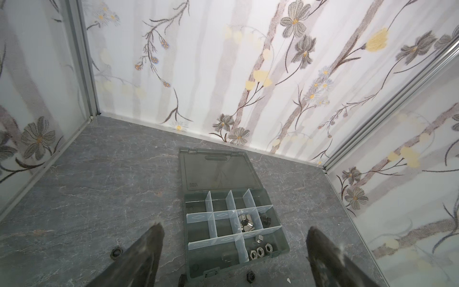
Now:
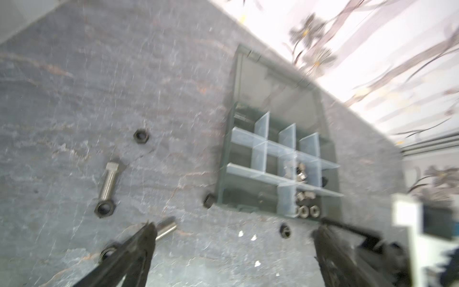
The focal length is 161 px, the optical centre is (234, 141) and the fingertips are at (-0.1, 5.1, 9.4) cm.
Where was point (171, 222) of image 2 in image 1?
out of view
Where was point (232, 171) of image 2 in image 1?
[194, 247]
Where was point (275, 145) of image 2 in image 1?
[221, 212]
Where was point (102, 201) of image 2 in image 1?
out of view
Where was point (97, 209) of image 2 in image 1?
out of view
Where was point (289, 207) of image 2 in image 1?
[245, 255]
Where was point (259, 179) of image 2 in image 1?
[217, 243]
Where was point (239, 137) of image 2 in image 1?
[194, 217]
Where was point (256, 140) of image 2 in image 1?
[207, 214]
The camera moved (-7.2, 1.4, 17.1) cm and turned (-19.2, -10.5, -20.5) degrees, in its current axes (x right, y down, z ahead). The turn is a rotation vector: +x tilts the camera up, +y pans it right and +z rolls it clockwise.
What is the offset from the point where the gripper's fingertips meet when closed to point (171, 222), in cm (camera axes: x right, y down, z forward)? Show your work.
In image 1: out of view, so can't triangulate
Estimated depth ≈ 26.4 cm
Right of the camera ≈ -10.4 cm
Down from the camera ≈ 12.4 cm
From the fingertips = (right, down, depth) - fingertips = (-10.4, 12.4, 26.4) - (-0.1, 5.1, 9.4) = (-10.3, 7.3, 17.0) cm
Between the fingers? no
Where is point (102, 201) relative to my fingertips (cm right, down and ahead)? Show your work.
In image 1: out of view, so can't triangulate
Estimated depth ≈ 22.6 cm
Right of the camera ≈ -18.7 cm
Down from the camera ≈ 8.0 cm
From the fingertips = (right, down, depth) - fingertips = (-18.7, 8.0, 22.6) - (-0.1, 5.1, 9.4) = (-18.6, 2.9, 13.2) cm
Between the fingers? no
